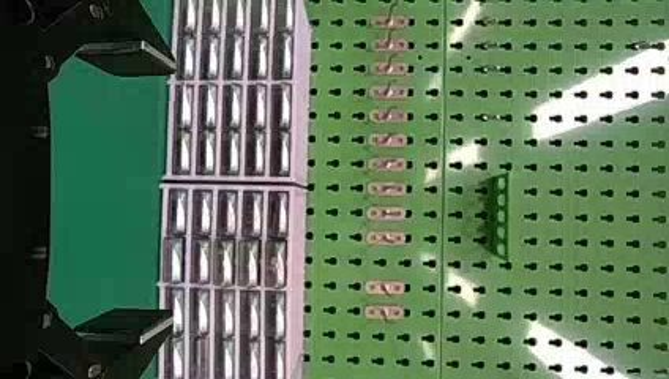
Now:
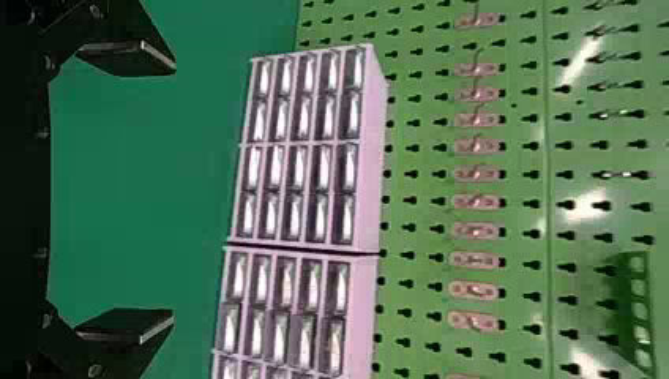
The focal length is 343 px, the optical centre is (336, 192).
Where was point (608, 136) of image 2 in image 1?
[487, 86]
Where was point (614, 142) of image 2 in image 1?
[491, 92]
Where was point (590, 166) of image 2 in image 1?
[474, 110]
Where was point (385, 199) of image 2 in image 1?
[312, 139]
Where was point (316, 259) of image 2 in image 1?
[257, 191]
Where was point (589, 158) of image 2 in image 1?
[473, 104]
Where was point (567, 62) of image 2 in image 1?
[461, 22]
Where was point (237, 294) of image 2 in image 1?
[179, 229]
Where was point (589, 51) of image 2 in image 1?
[476, 14]
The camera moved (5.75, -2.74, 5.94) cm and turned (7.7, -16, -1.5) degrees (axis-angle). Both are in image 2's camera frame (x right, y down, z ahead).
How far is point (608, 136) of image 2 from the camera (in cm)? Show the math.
Match in image 1: (487, 86)
Lens distortion: small
With the camera's turn undone = (487, 86) rotated by (-7.7, 16, 1.5) degrees = (616, 126)
Disparity in y = 126 - 136 = -10 px
Pixels from centre = 126 - 192 = -66 px
Depth = (focal length × move down - pixels from centre × move ahead) / disparity = (343 × (-2.74) - (-66) × 5.94) / (-10) = (-939.82 - (-392.04)) / (-10) = -547.78 / (-10) = 54.8 cm
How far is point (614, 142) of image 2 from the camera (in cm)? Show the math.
Match in image 1: (491, 92)
Lens distortion: small
With the camera's turn undone = (491, 92) rotated by (-7.7, 16, 1.5) degrees = (622, 133)
Disparity in y = 133 - 142 = -9 px, too small to triangulate
Estimated depth ≈ 53.9 cm
